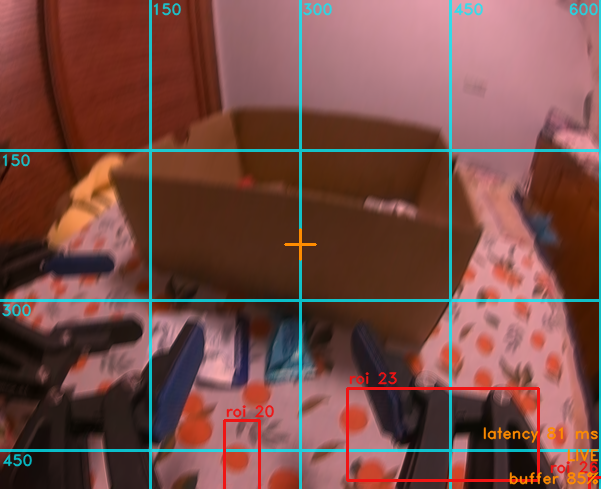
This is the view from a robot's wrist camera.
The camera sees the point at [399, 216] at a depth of 151 mm.
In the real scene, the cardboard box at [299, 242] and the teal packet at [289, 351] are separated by 85 mm, point to point.
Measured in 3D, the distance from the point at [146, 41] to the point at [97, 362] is 1098 mm.
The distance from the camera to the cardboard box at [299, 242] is 189 mm.
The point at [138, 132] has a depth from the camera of 863 mm.
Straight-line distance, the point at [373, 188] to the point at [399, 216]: 254 mm.
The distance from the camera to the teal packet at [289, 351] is 205 mm.
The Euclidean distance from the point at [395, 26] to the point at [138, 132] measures 1745 mm.
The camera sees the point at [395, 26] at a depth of 1417 mm.
